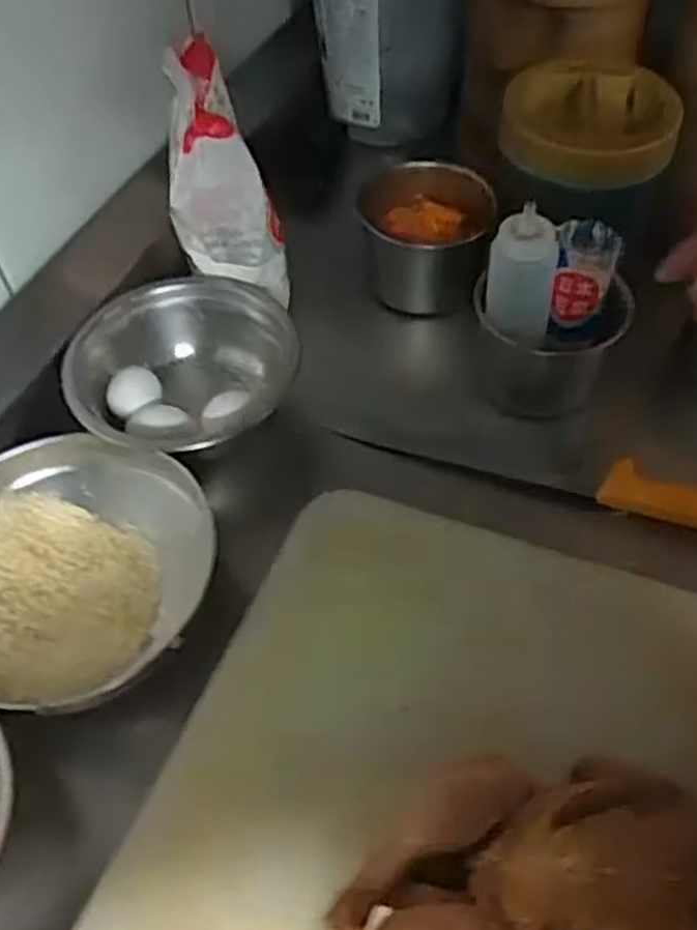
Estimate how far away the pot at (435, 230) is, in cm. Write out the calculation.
Edges: (425, 161), (425, 317)
Actual size ≈ 14.2 cm
Apparent size = 317 - 161 = 156 px
Focal length ≈ 830 px
Depth = focal length · actual size / apparent size = 830 · 14.2 / 156 = 75.6 cm
